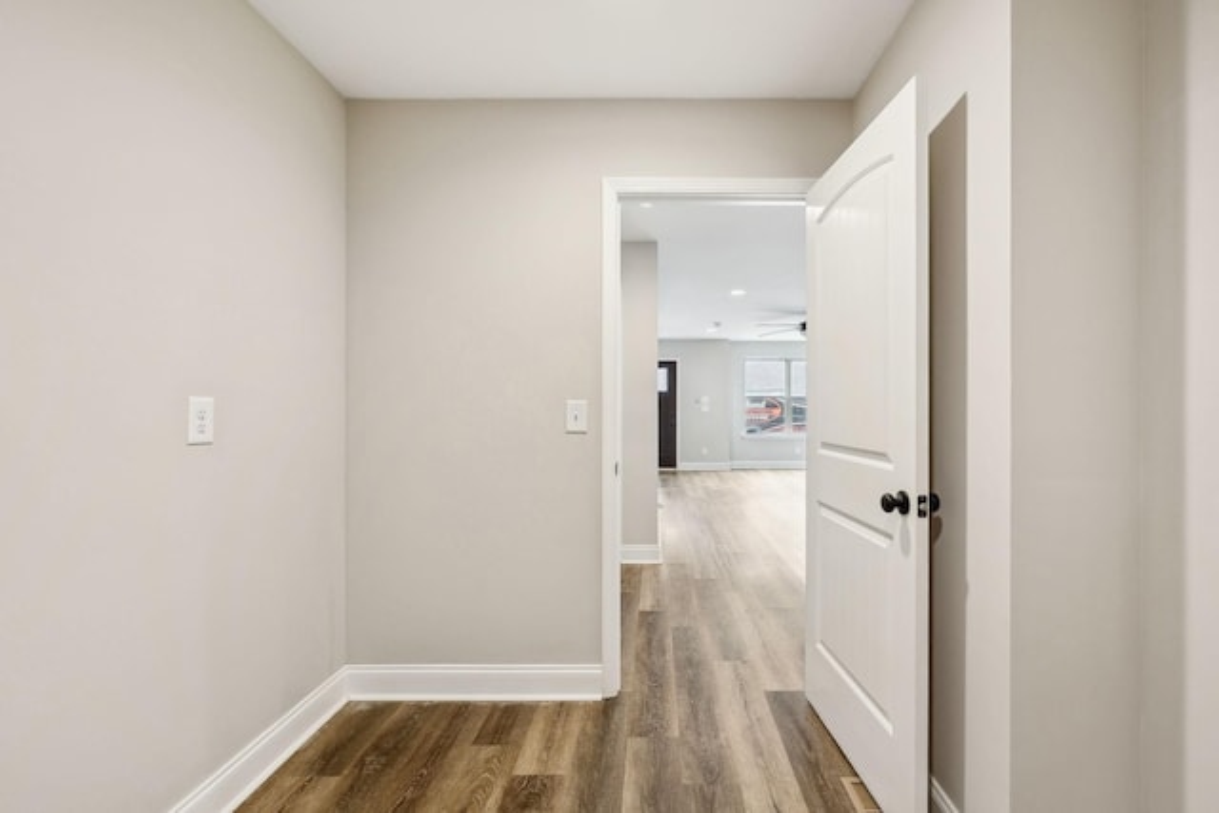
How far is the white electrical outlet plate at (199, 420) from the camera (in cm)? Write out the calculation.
Opposite edges: (201, 396), (200, 445)
Physical size: about 13.8 cm
Apparent size = sqrt((201 - 200)^2 + (445 - 396)^2) = 49 px
Focal length: about 630 px
Distance = focal length * physical size / apparent size = 630 * 13.8 / 49 = 177.4 cm
